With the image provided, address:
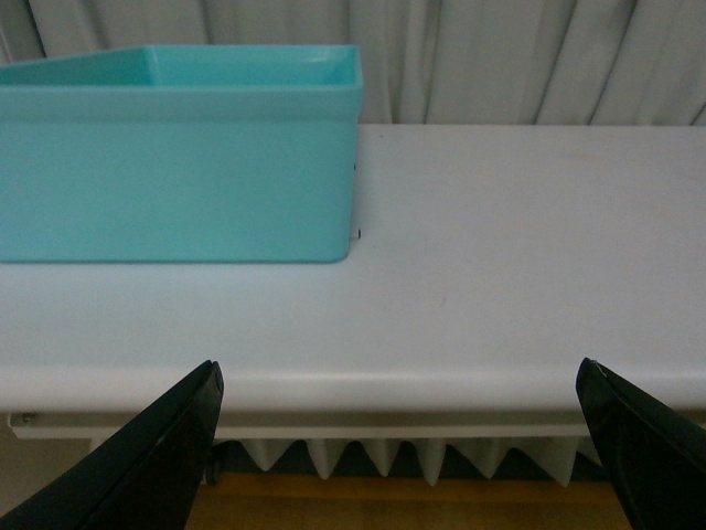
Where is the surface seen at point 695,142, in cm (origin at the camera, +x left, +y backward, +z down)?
(-44.5, -56.6, -16.7)

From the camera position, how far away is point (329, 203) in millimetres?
285

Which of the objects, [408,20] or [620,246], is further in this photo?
[408,20]

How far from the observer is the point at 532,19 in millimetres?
519

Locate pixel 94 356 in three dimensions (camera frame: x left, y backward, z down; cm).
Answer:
(14.3, -24.2, 4.7)

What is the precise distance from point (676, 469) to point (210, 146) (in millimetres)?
256

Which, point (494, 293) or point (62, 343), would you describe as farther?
point (494, 293)

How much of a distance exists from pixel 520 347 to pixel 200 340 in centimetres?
18.4

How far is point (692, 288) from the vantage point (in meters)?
0.31

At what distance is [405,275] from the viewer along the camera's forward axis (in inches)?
12.16

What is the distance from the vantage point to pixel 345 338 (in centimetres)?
25.5

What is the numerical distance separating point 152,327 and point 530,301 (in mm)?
238

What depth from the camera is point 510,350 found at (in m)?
0.25

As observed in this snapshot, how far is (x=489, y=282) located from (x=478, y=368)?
86mm

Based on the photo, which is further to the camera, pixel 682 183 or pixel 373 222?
pixel 682 183

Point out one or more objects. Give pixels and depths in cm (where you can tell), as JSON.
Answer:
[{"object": "bin", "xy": [183, 166]}, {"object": "counter", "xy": [517, 255], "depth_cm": 34.0}]

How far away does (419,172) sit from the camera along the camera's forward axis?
48.7cm

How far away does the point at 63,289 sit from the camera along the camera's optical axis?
28.8 cm
